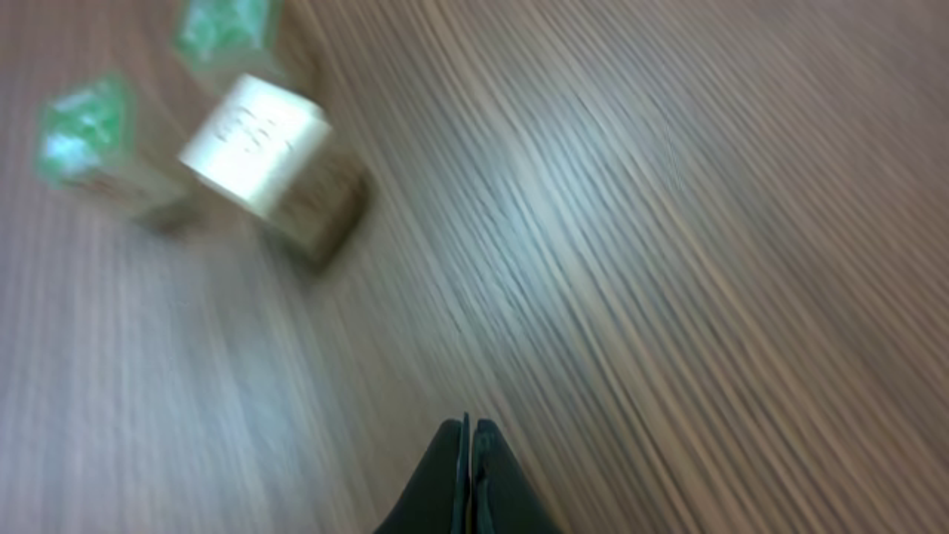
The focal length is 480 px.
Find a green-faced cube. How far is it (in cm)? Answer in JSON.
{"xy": [107, 143], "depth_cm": 13.8}
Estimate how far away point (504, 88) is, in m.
0.146
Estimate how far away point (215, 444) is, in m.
0.129
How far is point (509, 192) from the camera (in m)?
0.133
